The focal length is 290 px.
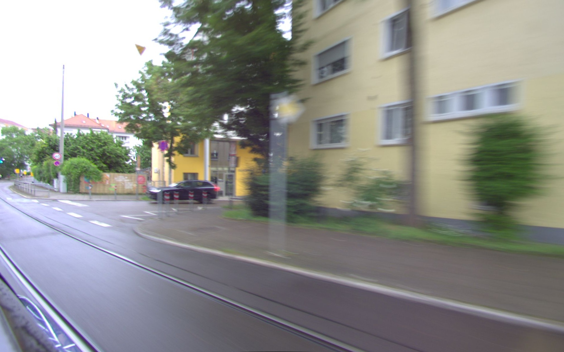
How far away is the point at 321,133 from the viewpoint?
13503 millimetres

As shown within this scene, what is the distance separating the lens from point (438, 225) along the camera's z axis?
7299 millimetres

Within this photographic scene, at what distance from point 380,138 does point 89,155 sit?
26745mm

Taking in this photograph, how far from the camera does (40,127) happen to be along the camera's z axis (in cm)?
4316

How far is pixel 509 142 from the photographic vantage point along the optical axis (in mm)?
5693

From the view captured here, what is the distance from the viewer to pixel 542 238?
20.7 ft

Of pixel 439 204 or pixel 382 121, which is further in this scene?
pixel 382 121

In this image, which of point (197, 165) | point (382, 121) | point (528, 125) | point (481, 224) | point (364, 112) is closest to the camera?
point (528, 125)

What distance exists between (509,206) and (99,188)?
1017 inches

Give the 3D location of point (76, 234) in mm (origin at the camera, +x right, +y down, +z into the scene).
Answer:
(-5719, 1648, 8320)

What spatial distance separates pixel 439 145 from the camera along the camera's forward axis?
8294 millimetres

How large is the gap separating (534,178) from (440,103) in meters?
3.67

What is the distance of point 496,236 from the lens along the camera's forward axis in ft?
19.4

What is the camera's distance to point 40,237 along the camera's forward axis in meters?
7.99

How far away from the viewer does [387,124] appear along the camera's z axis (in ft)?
33.0

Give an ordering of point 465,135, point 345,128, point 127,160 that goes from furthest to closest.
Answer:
1. point 127,160
2. point 345,128
3. point 465,135

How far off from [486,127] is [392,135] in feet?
9.38

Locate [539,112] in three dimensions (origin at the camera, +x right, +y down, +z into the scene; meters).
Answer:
(5.74, -1.33, 6.43)

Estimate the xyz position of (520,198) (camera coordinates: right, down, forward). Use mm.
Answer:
(4516, 419, 5447)

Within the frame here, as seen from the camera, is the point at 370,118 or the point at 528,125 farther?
the point at 370,118

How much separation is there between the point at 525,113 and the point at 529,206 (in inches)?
80.5

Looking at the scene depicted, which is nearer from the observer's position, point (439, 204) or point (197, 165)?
point (439, 204)

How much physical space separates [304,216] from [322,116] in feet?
18.2
